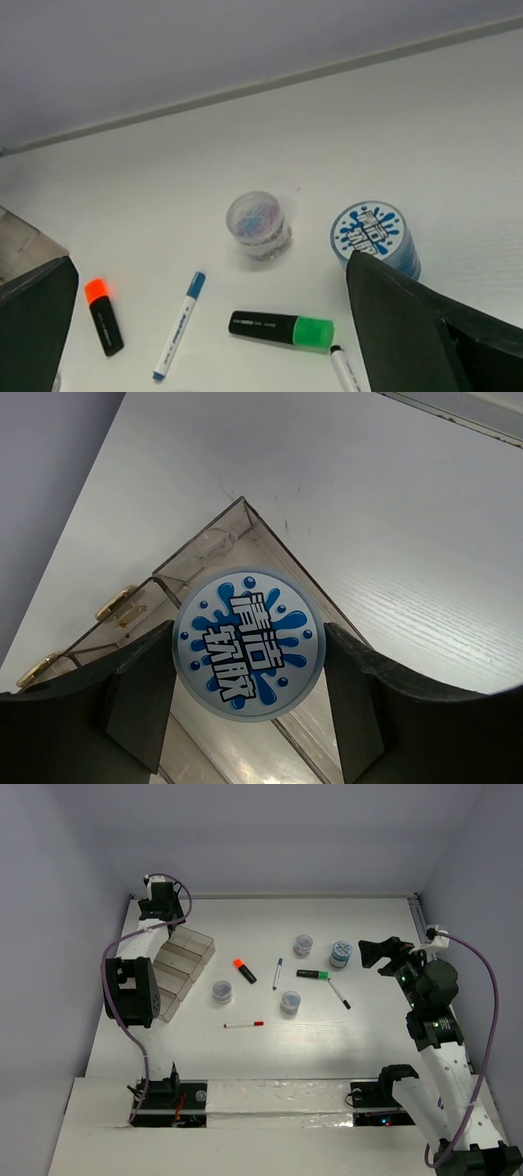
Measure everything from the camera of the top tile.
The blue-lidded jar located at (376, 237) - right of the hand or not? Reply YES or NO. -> YES
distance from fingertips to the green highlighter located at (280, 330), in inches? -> It measures 12.1 in.
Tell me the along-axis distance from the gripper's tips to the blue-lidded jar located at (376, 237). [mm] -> Approx. 144 mm.
